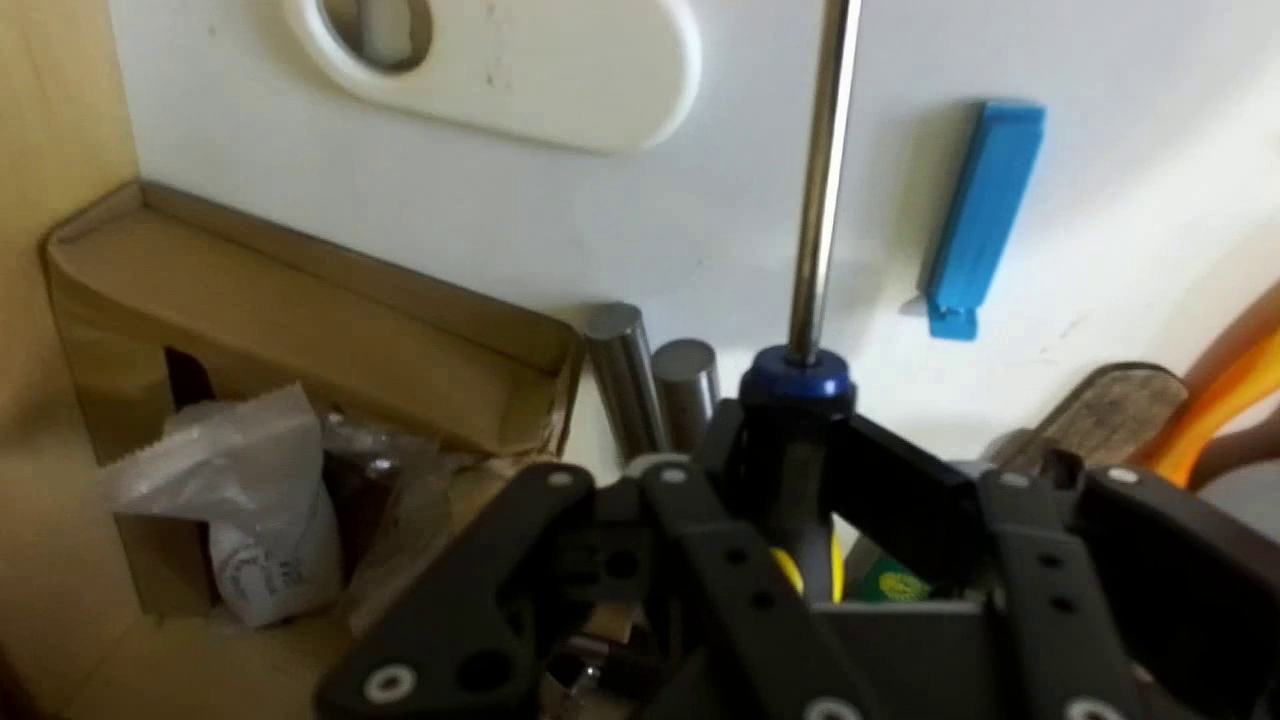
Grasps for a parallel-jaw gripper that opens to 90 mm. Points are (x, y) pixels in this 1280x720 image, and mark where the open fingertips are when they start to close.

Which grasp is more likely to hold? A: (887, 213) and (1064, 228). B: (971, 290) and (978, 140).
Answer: A

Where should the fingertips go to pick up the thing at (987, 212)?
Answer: [[886, 229], [1056, 249]]

